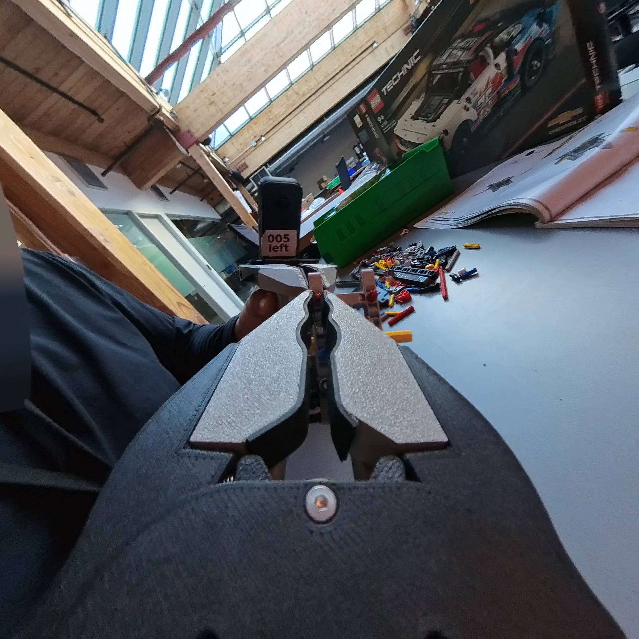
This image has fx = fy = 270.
From the camera, how far is the surface at (539, 178)?
1: 422 mm
2: 289 mm
2
camera to the surface at (54, 347) distance pls
1: 120 mm
2: 255 mm
2
How far off is the surface at (472, 290) from whoever took this picture?
1: 50 mm
2: 250 mm
3: 146 mm
4: 86 mm
2
Checking: how far is the surface at (472, 290) from the surface at (294, 272)?
1: 175 mm
2: 351 mm
1
